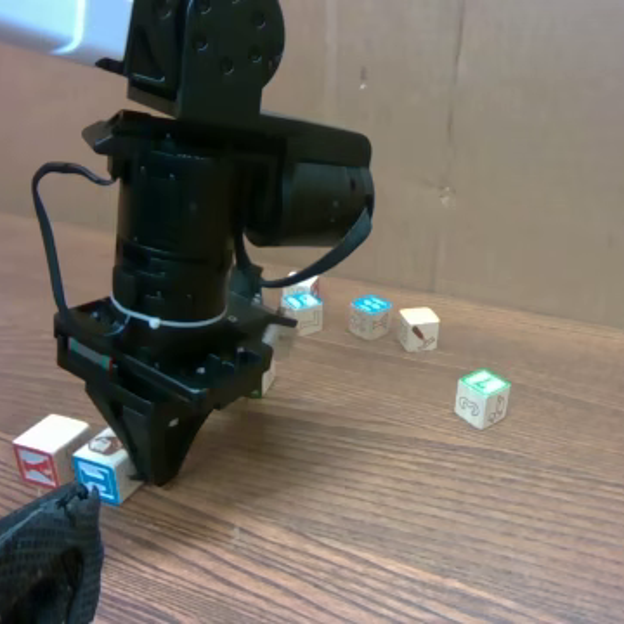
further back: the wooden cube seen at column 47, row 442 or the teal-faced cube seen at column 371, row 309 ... the teal-faced cube
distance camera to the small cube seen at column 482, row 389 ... 41.9cm
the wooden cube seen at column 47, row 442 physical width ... 3.3cm
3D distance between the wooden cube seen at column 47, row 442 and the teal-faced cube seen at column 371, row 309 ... 28.4cm
